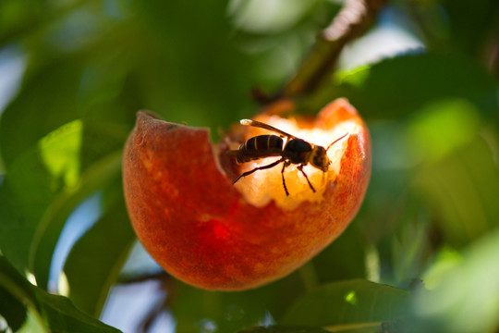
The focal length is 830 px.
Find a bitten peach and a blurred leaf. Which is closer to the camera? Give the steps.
Bitten peach: at (247, 208), depth ≈ 15.2 cm
Blurred leaf: at (411, 86), depth ≈ 22.0 cm
Depths: 15.2 < 22.0
Closer to the camera: bitten peach
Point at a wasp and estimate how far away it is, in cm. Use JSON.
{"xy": [282, 151], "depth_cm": 17.7}
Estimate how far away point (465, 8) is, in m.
0.256
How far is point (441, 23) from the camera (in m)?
0.268
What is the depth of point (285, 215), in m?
0.154
